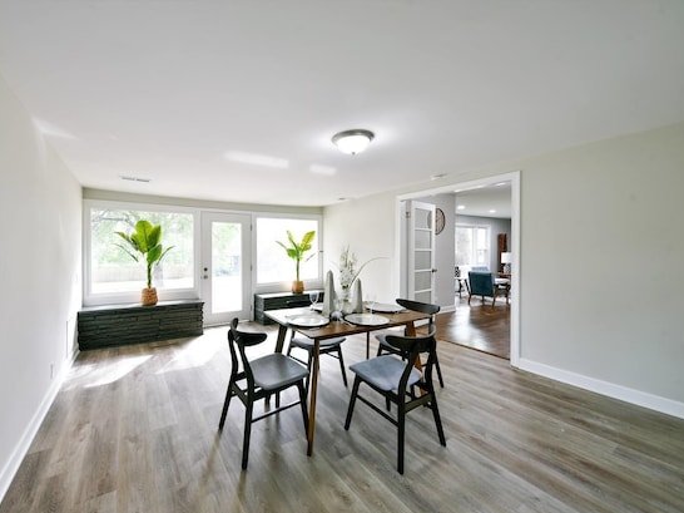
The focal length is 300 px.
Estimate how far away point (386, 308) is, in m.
2.85
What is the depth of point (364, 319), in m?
2.39
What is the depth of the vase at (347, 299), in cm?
261.1
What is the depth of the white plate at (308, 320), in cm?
234.7
